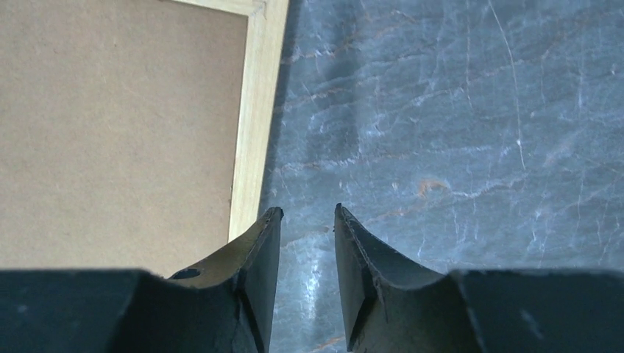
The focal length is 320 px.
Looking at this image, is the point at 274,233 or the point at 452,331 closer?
the point at 452,331

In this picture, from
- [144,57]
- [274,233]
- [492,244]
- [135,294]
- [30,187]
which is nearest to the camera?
[135,294]

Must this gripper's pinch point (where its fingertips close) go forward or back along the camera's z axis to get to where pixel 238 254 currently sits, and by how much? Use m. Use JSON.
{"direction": "back", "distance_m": 0.061}

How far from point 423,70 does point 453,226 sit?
10.8 cm

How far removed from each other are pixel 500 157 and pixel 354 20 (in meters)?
0.115

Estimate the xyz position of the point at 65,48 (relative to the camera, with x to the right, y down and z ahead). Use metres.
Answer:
(-0.110, -0.058, 0.141)

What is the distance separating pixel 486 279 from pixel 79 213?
0.714 feet

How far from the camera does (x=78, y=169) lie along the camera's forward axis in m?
0.171

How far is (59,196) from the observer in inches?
7.07

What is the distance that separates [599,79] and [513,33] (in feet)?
0.185

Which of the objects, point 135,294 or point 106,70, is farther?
point 106,70

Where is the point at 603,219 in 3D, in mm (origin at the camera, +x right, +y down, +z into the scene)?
(196, 28, 211)

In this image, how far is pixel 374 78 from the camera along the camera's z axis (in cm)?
15.9

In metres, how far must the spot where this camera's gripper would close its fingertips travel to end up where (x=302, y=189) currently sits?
0.043

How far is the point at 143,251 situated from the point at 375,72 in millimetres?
177

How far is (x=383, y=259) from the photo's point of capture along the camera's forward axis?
8.4 centimetres

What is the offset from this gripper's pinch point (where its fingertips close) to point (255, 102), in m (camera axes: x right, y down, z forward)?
(-0.026, -0.054, 0.008)

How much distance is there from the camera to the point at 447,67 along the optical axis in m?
0.158

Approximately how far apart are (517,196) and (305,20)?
16.6 cm

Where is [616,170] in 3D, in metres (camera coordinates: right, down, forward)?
(0.186, -0.005, 0.192)

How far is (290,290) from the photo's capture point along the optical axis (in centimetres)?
23.6

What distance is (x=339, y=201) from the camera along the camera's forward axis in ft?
0.646

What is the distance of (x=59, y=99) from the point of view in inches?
5.99

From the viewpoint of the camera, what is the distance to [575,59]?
0.158 meters

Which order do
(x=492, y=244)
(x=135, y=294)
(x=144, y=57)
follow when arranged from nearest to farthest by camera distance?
(x=135, y=294) < (x=144, y=57) < (x=492, y=244)

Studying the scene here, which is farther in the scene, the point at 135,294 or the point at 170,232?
the point at 170,232

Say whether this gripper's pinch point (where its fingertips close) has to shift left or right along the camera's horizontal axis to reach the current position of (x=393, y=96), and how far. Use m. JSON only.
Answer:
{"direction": "right", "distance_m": 0.044}
